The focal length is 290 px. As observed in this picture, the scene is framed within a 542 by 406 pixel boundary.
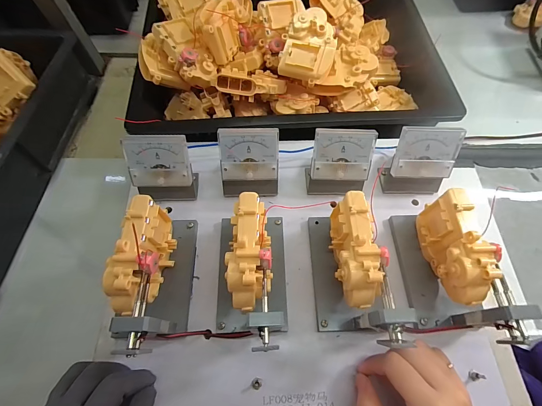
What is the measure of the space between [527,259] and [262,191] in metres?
0.373

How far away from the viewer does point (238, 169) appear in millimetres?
316

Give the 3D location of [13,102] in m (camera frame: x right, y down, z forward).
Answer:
(-0.342, -0.134, 0.381)

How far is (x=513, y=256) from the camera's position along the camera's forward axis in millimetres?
391

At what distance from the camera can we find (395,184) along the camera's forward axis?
0.350 metres

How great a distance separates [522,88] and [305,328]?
62.3cm

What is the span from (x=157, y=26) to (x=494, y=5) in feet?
2.191

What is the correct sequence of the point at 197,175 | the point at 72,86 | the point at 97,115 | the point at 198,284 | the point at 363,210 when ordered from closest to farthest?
1. the point at 363,210
2. the point at 198,284
3. the point at 197,175
4. the point at 72,86
5. the point at 97,115

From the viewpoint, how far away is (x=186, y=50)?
38.5cm

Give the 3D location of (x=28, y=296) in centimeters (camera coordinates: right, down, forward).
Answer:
(-30.7, 11.8, 36.3)

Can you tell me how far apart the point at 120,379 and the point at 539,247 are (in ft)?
1.726

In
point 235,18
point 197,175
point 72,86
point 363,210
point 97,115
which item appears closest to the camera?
point 363,210

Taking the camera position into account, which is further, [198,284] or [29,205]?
[29,205]

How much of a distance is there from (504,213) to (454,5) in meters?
0.499

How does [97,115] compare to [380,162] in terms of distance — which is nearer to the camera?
[380,162]

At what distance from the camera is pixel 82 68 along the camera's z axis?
489 millimetres

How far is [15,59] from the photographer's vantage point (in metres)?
0.449

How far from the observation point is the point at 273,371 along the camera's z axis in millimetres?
267

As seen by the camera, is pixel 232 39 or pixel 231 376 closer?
pixel 231 376

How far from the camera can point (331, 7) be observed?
1.548 feet

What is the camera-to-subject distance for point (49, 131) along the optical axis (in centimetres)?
40.4

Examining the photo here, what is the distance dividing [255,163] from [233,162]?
0.94 inches

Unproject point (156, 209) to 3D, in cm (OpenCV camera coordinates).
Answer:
(-10.6, 0.6, 26.6)
